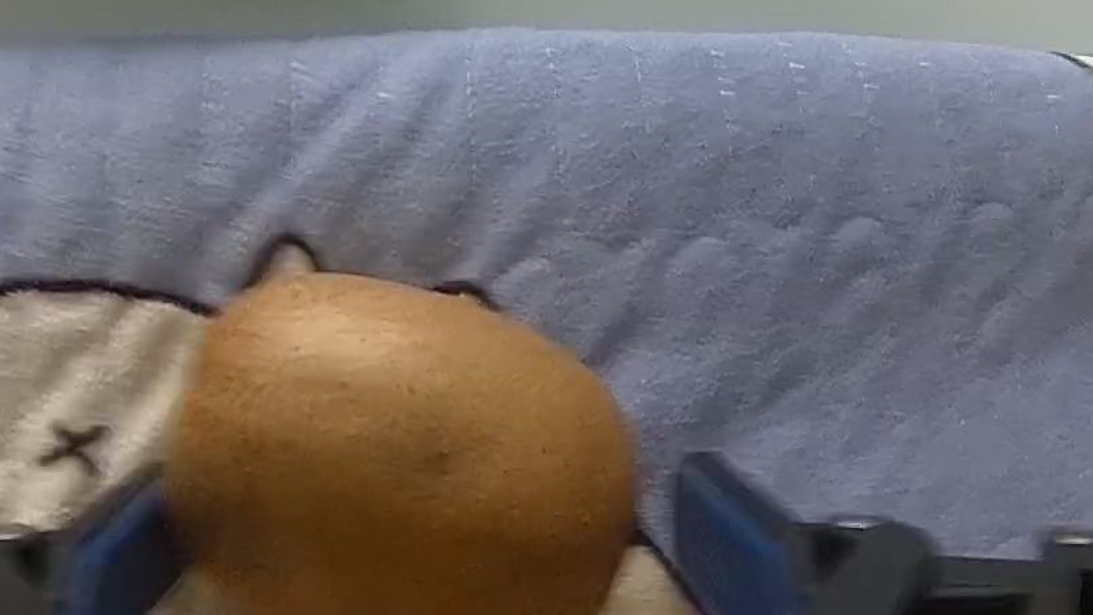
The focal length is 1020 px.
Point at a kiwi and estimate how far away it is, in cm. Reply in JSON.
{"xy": [405, 480], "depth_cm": 12.1}
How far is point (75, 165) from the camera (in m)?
0.168
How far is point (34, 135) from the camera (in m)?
0.169
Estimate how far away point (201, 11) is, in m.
0.219
